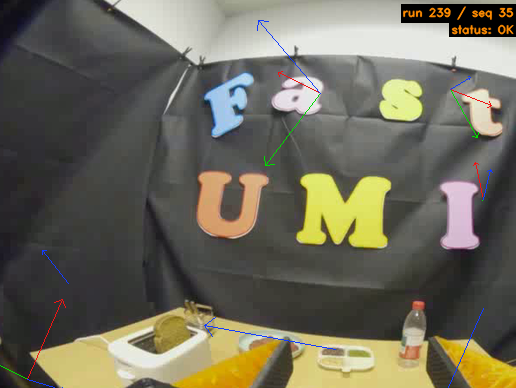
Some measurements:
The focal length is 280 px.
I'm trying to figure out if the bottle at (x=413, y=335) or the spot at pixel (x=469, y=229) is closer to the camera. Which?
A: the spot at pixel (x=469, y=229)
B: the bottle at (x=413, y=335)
B: the bottle at (x=413, y=335)
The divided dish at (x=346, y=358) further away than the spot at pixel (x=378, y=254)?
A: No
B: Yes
A: No
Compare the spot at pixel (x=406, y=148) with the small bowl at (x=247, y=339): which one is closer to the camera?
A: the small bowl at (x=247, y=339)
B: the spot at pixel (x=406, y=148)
A: the small bowl at (x=247, y=339)
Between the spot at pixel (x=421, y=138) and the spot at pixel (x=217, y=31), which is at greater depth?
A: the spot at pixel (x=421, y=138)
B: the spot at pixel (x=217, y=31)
B: the spot at pixel (x=217, y=31)
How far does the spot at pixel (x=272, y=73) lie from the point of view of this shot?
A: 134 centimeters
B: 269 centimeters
A: 134 centimeters
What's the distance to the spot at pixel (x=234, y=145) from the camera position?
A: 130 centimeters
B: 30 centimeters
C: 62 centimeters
A: 130 centimeters
